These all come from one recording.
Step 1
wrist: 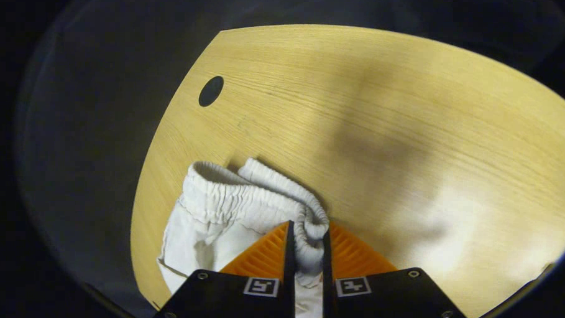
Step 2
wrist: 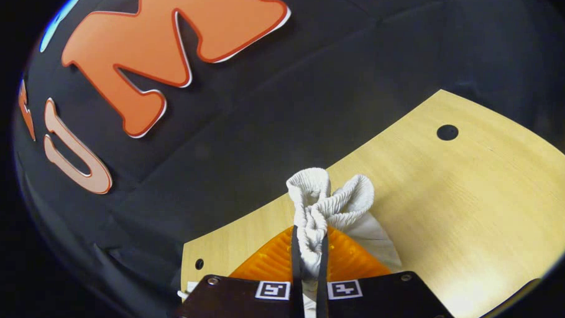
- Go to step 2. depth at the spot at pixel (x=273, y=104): 33.5 centimetres
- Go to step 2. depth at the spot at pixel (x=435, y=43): 28.2 centimetres
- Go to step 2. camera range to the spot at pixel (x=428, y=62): 32.0 centimetres
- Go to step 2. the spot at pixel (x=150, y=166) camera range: 37.2 centimetres
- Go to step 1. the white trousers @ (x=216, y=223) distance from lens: 15.2 centimetres
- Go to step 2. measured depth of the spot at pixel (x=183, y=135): 34.0 centimetres
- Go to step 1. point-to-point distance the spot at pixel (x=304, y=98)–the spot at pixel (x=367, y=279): 16.1 centimetres
